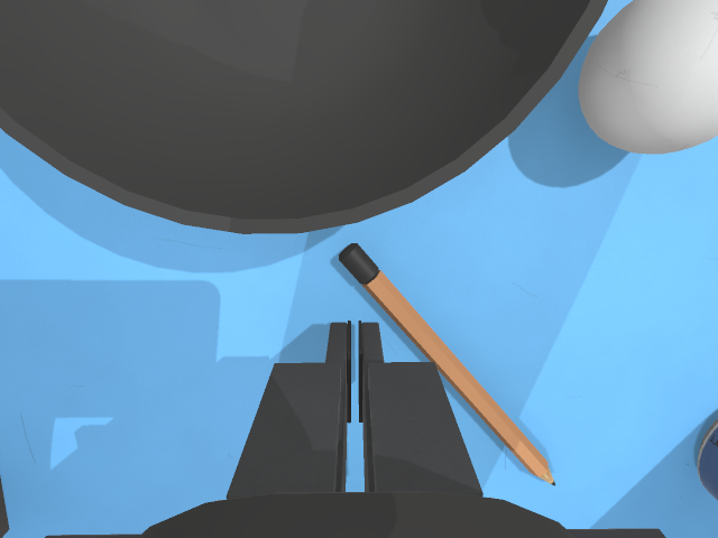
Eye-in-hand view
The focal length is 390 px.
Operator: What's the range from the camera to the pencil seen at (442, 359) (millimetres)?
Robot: 136
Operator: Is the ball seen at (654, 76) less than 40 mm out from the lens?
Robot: no
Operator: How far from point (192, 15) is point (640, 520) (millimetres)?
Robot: 252
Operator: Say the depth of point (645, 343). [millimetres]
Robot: 145
